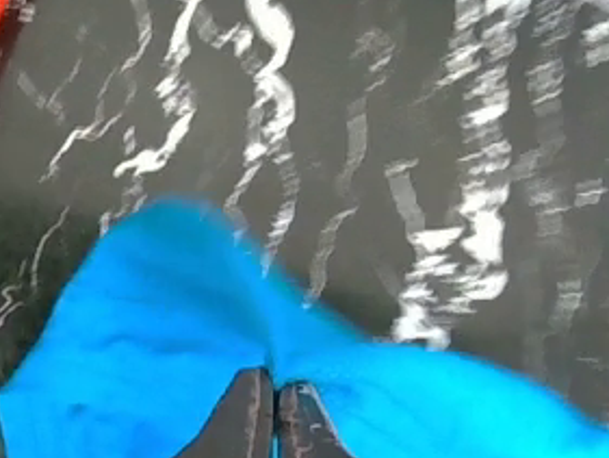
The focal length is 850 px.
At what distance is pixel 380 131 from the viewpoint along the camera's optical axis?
0.46 m

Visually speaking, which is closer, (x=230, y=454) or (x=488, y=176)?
(x=230, y=454)

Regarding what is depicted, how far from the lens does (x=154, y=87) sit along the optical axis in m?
0.41

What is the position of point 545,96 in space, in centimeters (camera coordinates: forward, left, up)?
(51.6, -14.4, 7.9)

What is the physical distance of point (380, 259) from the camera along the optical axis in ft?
1.46

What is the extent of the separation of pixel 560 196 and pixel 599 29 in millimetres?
119

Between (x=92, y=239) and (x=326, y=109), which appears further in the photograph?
(x=326, y=109)

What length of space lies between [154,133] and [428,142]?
154 mm

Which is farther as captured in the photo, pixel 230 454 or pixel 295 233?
pixel 295 233

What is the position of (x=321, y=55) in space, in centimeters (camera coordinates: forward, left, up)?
(45.7, -0.9, 9.1)

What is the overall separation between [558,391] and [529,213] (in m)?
0.10

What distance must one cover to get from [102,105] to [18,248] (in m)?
0.08

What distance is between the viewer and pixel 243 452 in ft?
0.34

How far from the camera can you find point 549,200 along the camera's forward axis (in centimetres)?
50.1

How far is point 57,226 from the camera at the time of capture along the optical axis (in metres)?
0.38

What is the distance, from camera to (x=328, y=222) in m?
0.44

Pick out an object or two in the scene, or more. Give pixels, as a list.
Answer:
- blue t-shirt [176,350]

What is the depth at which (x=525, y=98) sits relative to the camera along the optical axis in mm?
509
